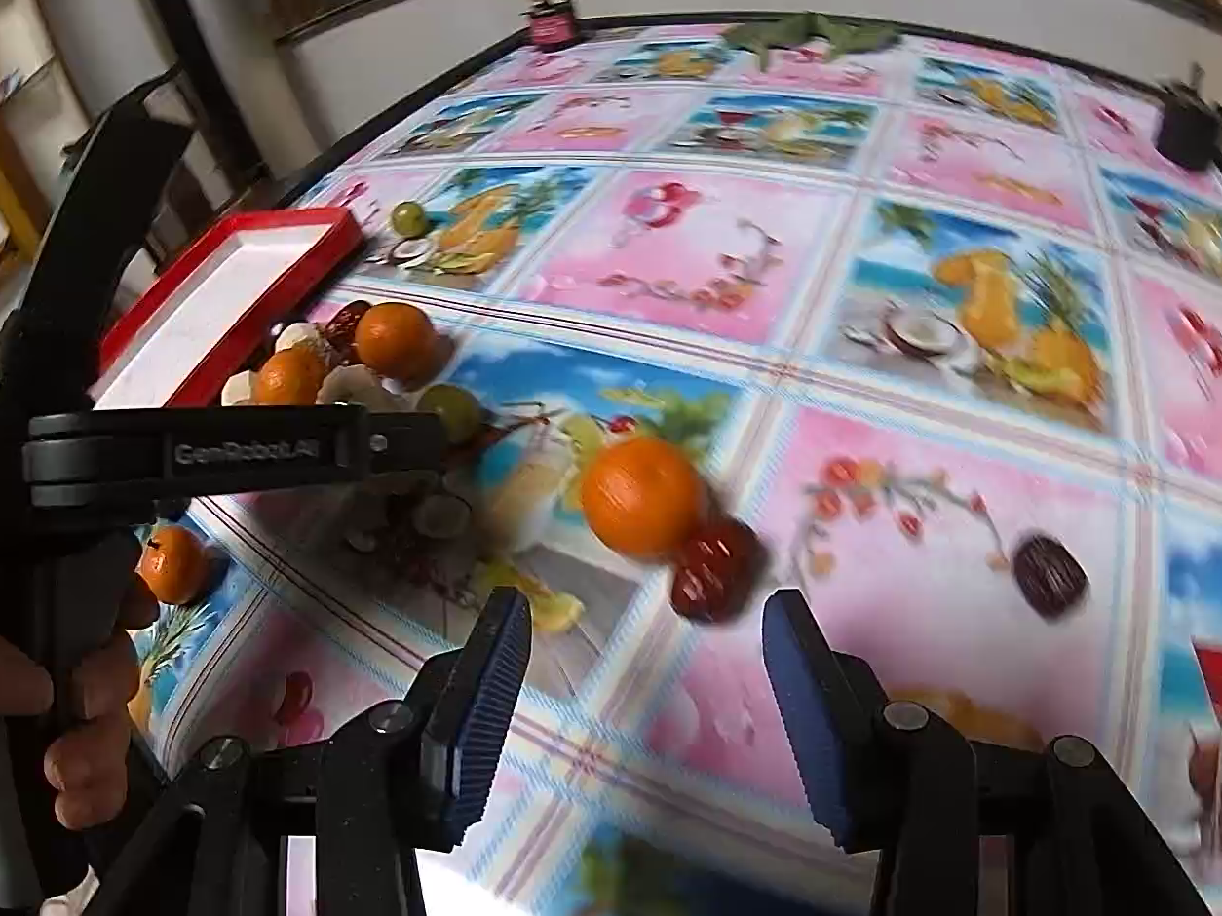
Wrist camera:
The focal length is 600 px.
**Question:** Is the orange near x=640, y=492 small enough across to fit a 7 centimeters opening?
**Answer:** yes

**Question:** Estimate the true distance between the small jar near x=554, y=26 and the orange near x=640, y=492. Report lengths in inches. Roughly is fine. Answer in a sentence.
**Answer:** The actual distance between the small jar near x=554, y=26 and the orange near x=640, y=492 is close to 25 inches.

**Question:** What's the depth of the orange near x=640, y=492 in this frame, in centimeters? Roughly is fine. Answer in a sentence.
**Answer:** Looking through the camera, the orange near x=640, y=492 is about 17 centimeters away.

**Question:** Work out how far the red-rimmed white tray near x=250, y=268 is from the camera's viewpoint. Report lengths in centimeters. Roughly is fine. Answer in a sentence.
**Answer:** From where the picture was taken, the red-rimmed white tray near x=250, y=268 is about 38 centimeters away.

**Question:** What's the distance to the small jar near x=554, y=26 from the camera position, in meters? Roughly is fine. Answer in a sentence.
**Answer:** The camera sees the small jar near x=554, y=26 at a depth of 0.56 meters.

